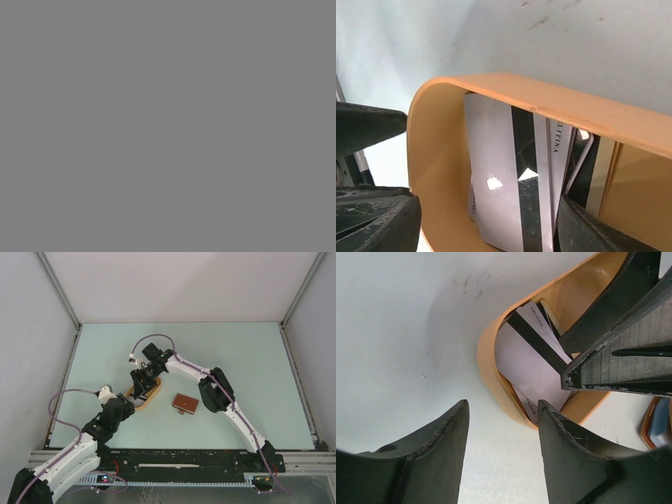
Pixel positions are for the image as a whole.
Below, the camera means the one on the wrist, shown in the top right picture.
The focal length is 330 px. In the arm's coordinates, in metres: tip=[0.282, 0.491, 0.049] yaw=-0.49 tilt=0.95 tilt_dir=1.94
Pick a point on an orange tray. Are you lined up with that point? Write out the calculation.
Orange tray: pixel (638, 133)
Where the gripper would land, going straight down: (515, 193)
Error right in the image ~ 0.063 m
Error up in the image ~ 0.045 m
Image right, in the arm's axes = (cos(yaw), sin(yaw)) = (cos(-0.49), sin(-0.49)) = (0.882, -0.471)
Image up, in the arm's axes = (-sin(yaw), cos(yaw)) = (0.471, 0.882)
Move = error right * image right + error up * image up = 0.063 * (0.882, -0.471) + 0.045 * (0.471, 0.882) = (0.077, 0.010) m
Target = tip + move = (0.282, 0.491) + (0.077, 0.010) = (0.359, 0.501) m
Length of the move = sqrt(0.077**2 + 0.010**2) = 0.078 m
Lined up (within 0.02 m)? 0.078 >= 0.02, so no
